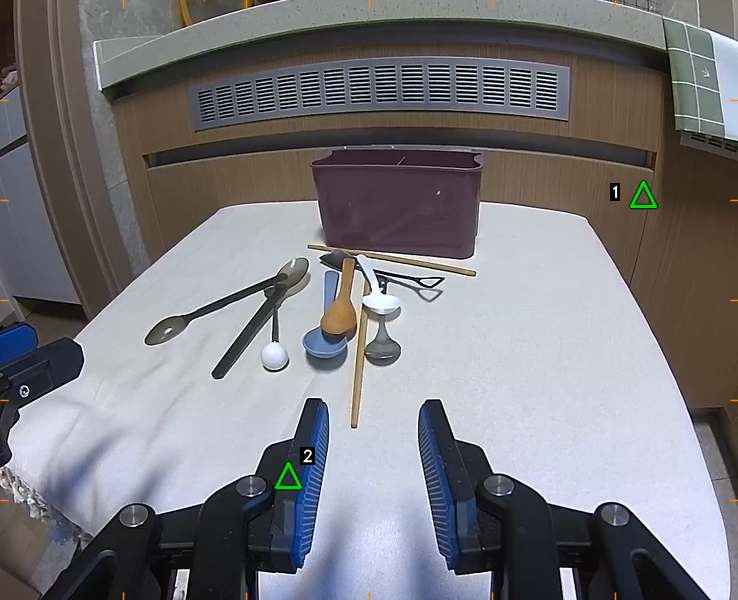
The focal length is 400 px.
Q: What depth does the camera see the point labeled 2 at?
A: ~0.08 meters
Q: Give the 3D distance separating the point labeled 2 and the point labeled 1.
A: ~0.63 meters
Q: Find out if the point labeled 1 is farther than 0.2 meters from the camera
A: yes
